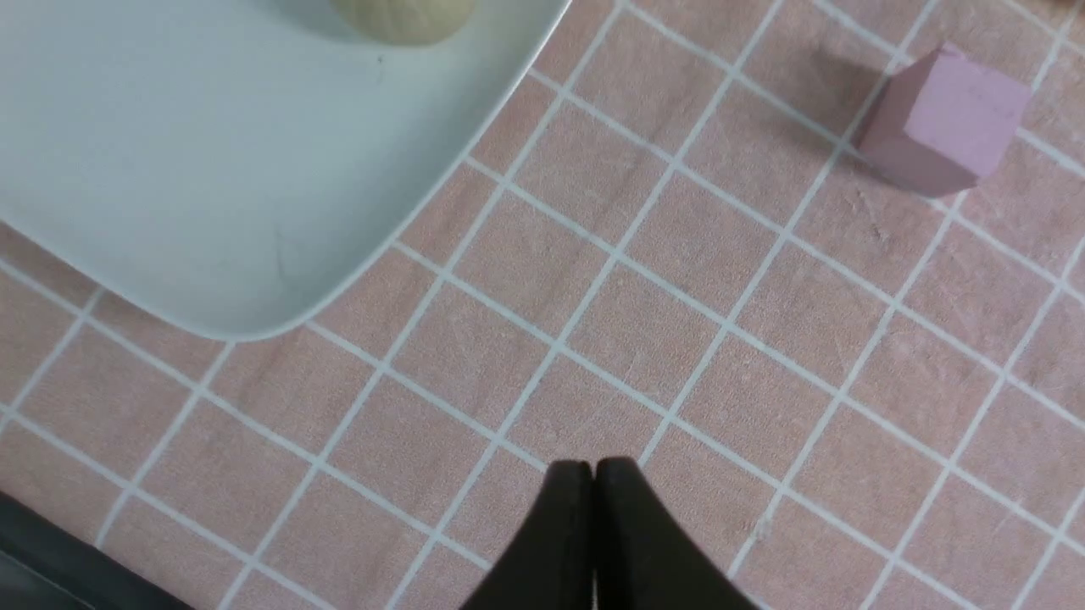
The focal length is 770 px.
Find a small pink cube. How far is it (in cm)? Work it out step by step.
Location: (940, 118)
Endpoints: (905, 188), (974, 62)
Size in pixels = sqrt((974 - 905)^2 + (188 - 62)^2) = 144 px
True size ≈ 4.8 cm
Distance = focal length * true size / size in pixels = 770 * 4.8 / 144 = 25.7 cm
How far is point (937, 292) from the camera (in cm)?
28.9
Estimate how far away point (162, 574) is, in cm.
27.4
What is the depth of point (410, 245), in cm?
28.0
